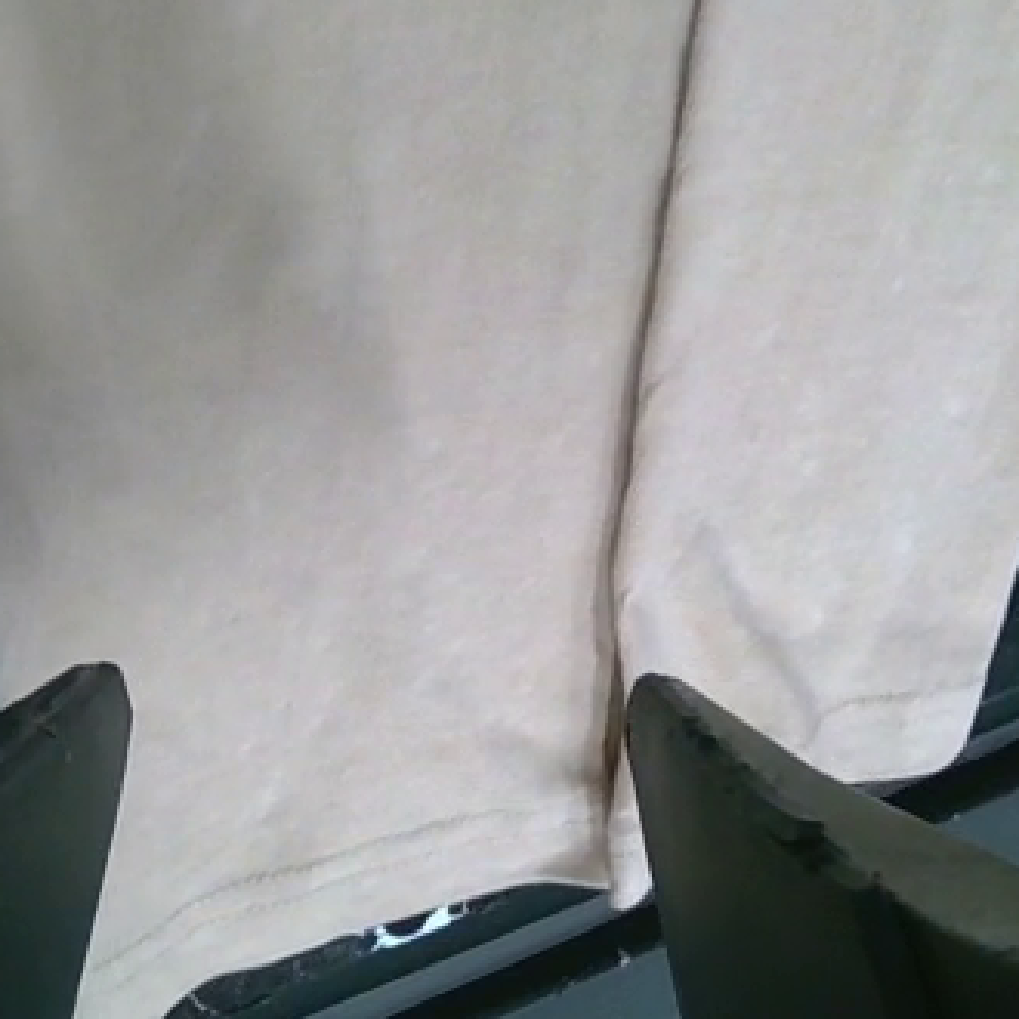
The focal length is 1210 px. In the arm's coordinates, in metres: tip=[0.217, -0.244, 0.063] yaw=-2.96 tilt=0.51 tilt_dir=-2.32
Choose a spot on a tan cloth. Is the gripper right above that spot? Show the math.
Tan cloth: at (273, 103)
Spot straight below the gripper: (241, 504)
Error right in the picture ≈ 0.007 m
Error up in the picture ≈ 0.060 m
Picture right, in the arm's axes = (cos(yaw), sin(yaw)) = (cos(-2.96), sin(-2.96)) = (-0.984, -0.181)
Picture up, in the arm's axes = (-sin(yaw), cos(yaw)) = (0.181, -0.984)
Move = error right × picture right + error up × picture up = 0.007 × (-0.984, -0.181) + 0.060 × (0.181, -0.984) = (0.004, -0.060) m
Goal = tip + move = (0.217, -0.244) + (0.004, -0.060) = (0.221, -0.304) m
Distance to move = √(0.004² + (-0.060)²) = 0.060 m
Lined up (within 0.02 m)? 0.060 ≥ 0.02, so no
